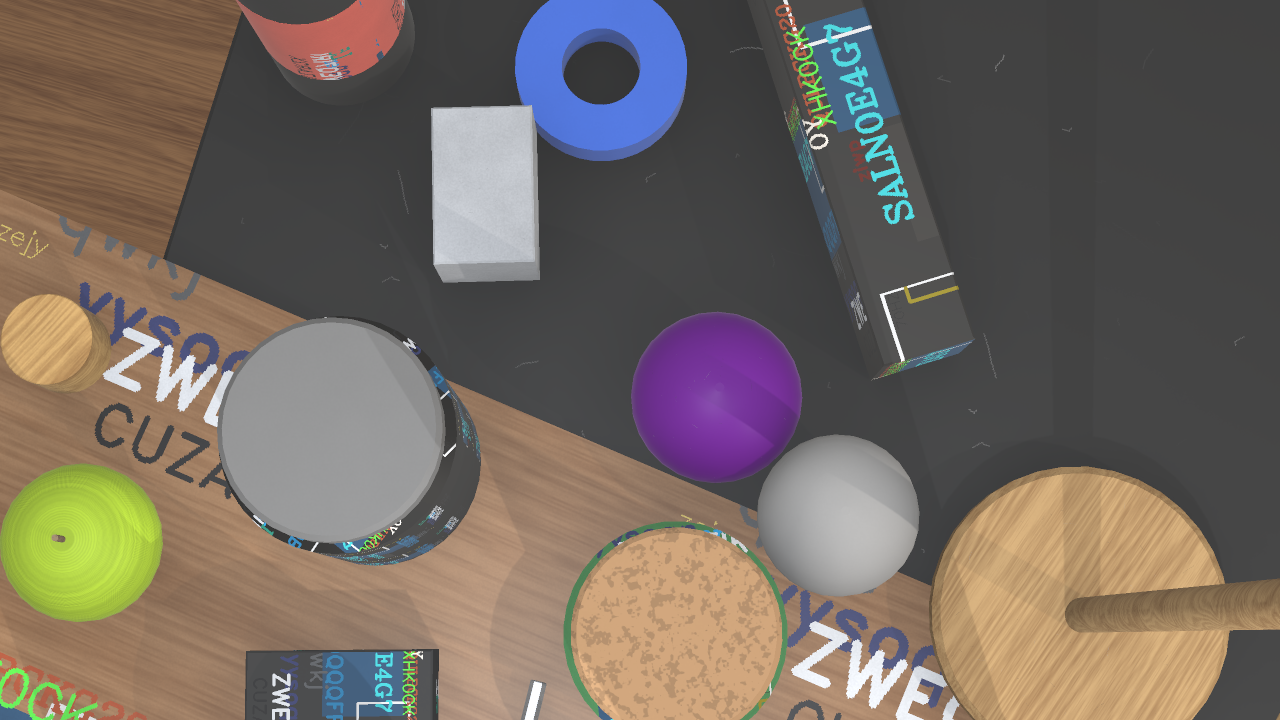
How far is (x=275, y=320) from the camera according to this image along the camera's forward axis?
2.791 feet

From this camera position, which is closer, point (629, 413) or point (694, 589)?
point (694, 589)

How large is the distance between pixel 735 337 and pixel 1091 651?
0.189 meters

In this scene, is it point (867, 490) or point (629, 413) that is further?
point (629, 413)

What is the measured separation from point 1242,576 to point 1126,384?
89mm

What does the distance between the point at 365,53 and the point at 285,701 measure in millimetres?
252

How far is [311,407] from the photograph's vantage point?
70.6 cm

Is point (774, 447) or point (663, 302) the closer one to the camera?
point (774, 447)

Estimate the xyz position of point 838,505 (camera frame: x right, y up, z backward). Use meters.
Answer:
(0.074, -0.054, -0.779)

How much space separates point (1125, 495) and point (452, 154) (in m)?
0.298

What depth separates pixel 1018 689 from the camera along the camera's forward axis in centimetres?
81.8

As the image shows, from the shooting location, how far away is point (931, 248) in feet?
2.669

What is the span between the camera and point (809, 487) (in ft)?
2.571

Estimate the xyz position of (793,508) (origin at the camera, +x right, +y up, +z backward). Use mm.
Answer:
(58, -56, -785)

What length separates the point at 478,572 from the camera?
2.747ft

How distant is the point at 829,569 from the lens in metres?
0.785

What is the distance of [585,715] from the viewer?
830 millimetres
